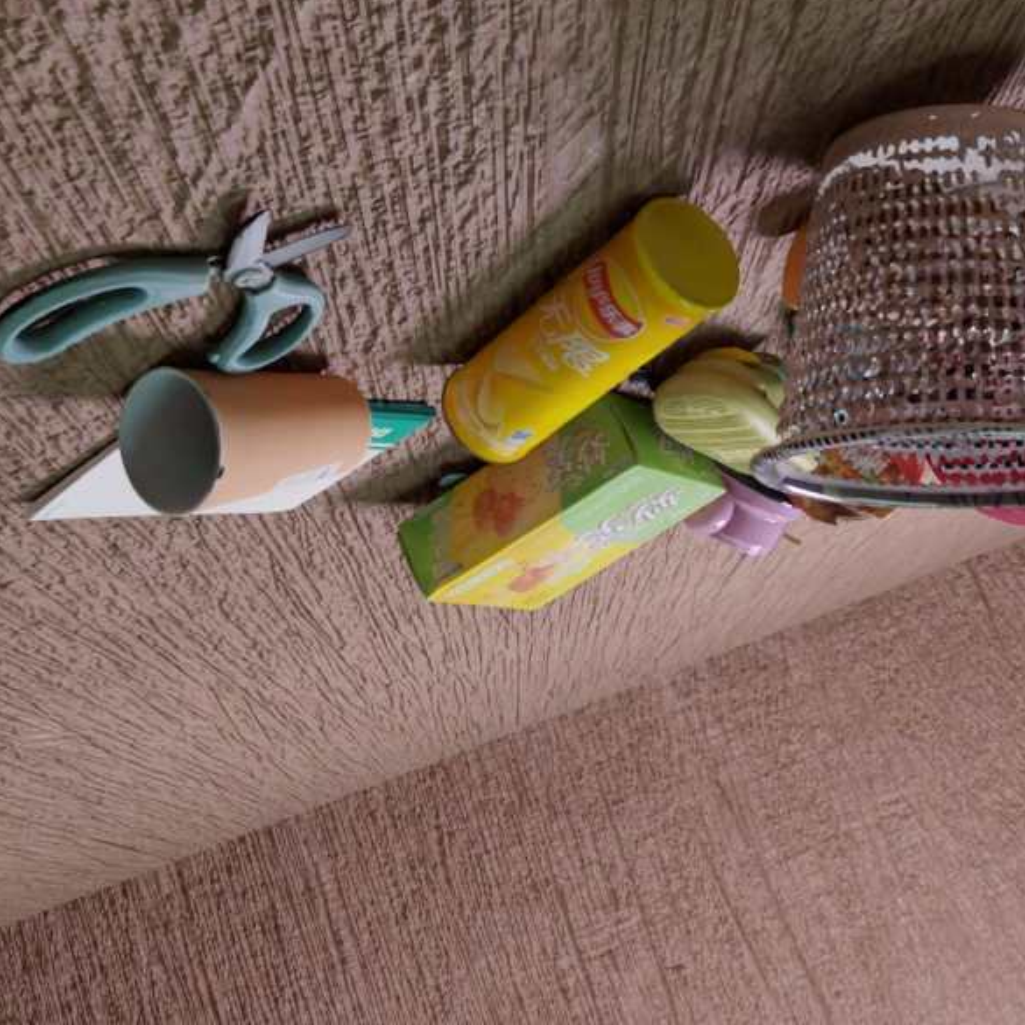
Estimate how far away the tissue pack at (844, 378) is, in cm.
122.7
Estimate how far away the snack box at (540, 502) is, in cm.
125.8
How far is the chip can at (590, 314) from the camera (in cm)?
94.1
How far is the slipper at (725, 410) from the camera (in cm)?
122.4
